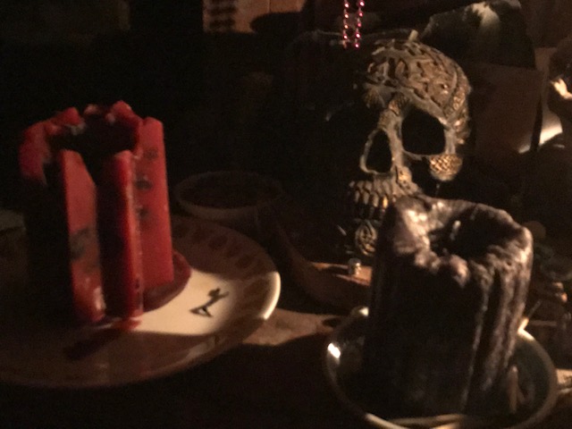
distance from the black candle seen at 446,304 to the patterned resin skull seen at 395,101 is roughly six inches
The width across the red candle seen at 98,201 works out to three inches.
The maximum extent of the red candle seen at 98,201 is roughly five inches.
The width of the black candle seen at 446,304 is three inches.
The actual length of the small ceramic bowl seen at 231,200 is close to three inches.
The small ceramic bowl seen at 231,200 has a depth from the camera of twenty-eight inches.
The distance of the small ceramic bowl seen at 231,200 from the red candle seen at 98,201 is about seven inches.
